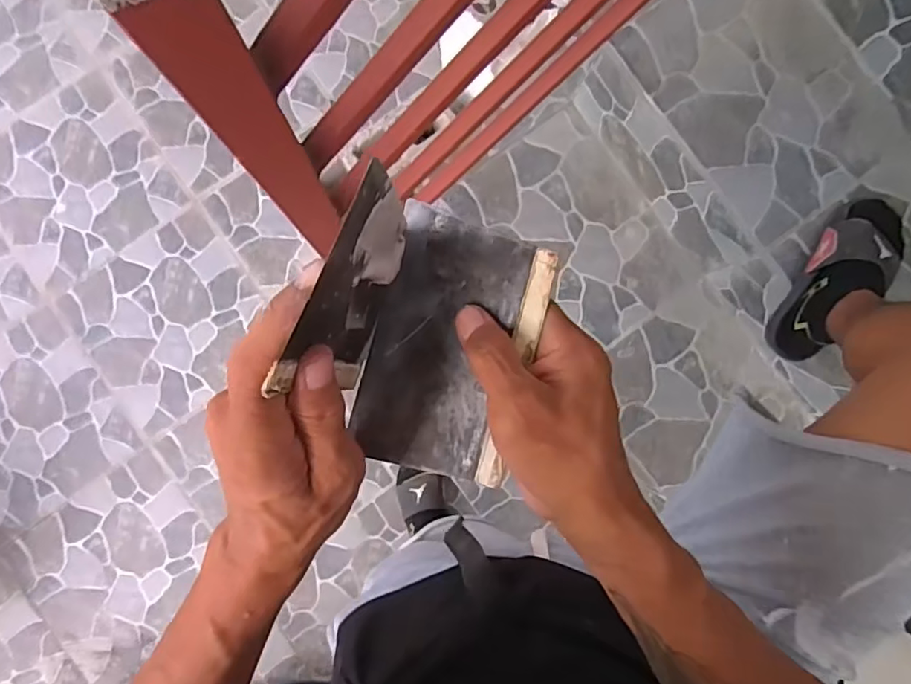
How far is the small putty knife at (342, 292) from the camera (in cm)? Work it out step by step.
Opposite edges: (380, 161), (266, 398)
True span across the line of sight ≈ 11.6 cm
Span in the image = sqrt((380 - 266)^2 + (398 - 161)^2) = 263 px
Focal length ≈ 590 px
Depth = focal length * true span / span in the image = 590 * 11.6 / 263 = 26.0 cm
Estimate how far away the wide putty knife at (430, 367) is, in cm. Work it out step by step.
Opposite edges: (480, 228), (415, 470)
True span across the line of sight ≈ 13.0 cm
Span in the image = sqrt((480 - 415)^2 + (470 - 228)^2) = 251 px
Depth = focal length * true span / span in the image = 590 * 13.0 / 251 = 30.6 cm
